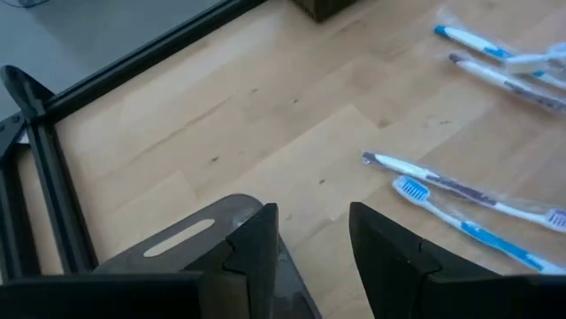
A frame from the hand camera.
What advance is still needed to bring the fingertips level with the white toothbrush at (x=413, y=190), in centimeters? About 14.1 centimeters, forward only.
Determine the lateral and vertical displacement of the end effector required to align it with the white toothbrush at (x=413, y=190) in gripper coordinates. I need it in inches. Move 4.2 inches to the right and 2.3 inches down.
